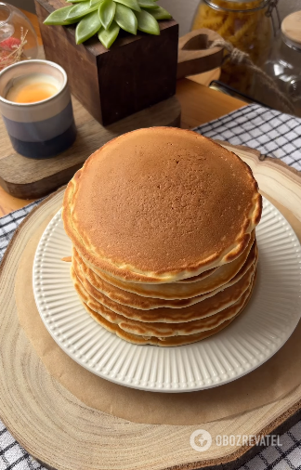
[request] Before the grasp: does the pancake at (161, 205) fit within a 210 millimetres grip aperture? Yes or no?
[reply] Yes.
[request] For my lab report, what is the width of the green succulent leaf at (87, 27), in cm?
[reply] It measures about 1.8 centimetres.
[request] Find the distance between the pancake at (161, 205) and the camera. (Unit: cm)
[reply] Maybe 51.4 centimetres.
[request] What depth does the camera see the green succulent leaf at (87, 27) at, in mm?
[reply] 650 millimetres from the camera.
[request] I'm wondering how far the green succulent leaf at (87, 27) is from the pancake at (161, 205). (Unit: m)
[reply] About 0.227 metres apart.
